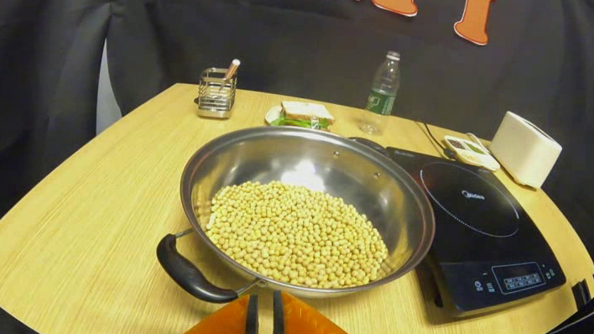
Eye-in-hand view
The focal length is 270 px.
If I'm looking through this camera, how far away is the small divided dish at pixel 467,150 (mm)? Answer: 616 mm.
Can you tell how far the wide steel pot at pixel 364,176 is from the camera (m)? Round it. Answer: 0.35 m.
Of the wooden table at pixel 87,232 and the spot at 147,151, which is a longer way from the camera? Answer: The spot at 147,151.
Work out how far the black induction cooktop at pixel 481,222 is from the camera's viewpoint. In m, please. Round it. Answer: 0.30 m.
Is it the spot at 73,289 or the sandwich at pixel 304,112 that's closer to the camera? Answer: The spot at 73,289.
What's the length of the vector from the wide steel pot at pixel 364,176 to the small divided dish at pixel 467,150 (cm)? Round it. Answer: 46 cm.
